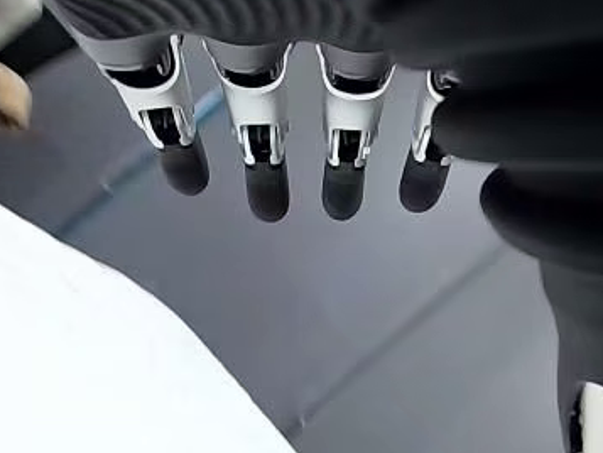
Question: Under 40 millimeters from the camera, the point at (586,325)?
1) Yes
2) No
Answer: 2

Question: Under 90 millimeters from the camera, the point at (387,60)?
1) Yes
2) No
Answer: 2

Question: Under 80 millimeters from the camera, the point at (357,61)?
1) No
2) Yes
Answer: 1

